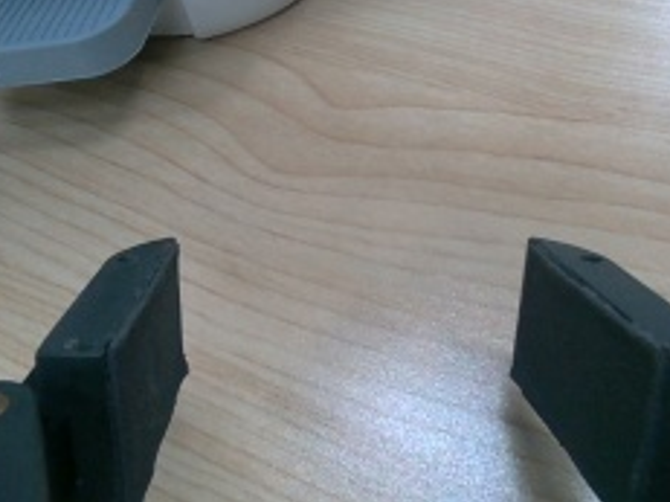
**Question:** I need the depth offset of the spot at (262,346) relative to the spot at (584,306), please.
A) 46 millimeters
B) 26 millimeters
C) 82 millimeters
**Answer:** A) 46 millimeters

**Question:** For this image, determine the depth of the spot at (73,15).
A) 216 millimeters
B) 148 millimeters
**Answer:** B) 148 millimeters

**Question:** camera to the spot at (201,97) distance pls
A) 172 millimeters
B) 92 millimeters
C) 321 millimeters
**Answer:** A) 172 millimeters

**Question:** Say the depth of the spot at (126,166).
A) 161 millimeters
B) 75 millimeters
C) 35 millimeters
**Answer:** A) 161 millimeters

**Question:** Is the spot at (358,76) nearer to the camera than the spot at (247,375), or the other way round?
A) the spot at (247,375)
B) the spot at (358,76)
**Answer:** A) the spot at (247,375)

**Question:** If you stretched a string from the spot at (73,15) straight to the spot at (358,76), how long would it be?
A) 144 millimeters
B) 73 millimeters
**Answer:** B) 73 millimeters

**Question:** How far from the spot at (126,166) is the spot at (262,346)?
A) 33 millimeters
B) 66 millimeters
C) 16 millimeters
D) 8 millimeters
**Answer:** B) 66 millimeters

